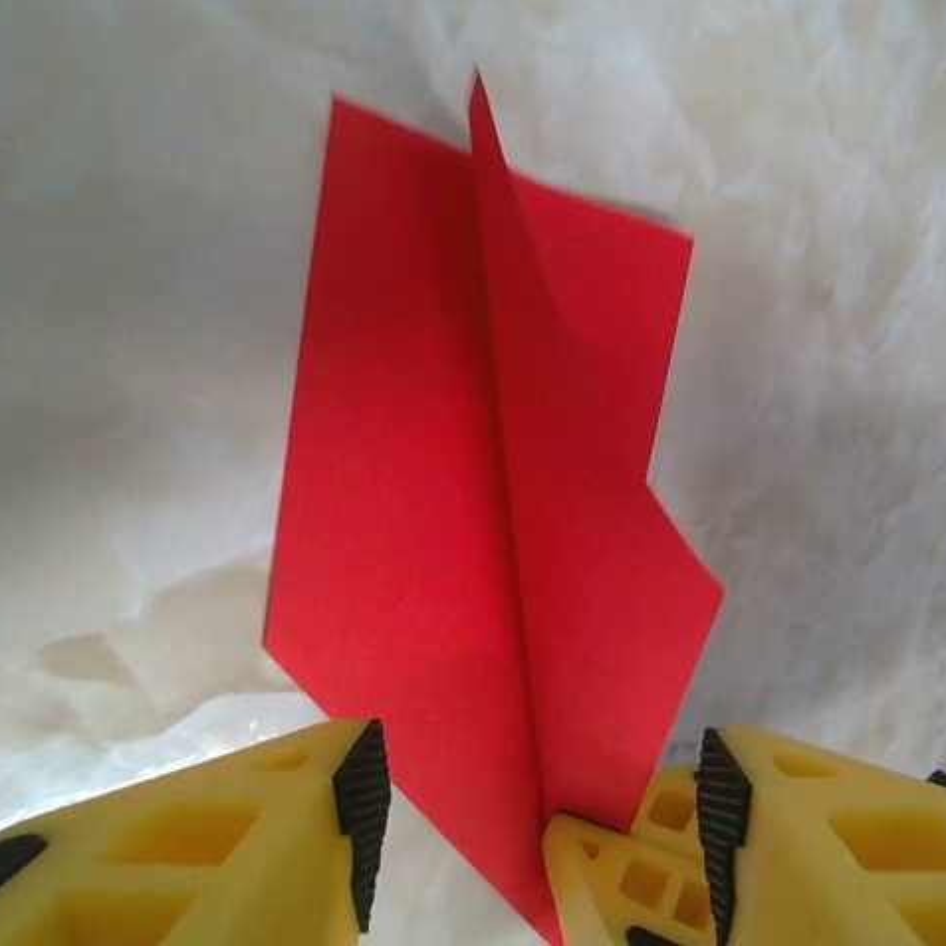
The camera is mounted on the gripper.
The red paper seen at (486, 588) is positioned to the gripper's left.
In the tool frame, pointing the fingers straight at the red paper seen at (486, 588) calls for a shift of 1.3 cm left and 2.8 cm down.
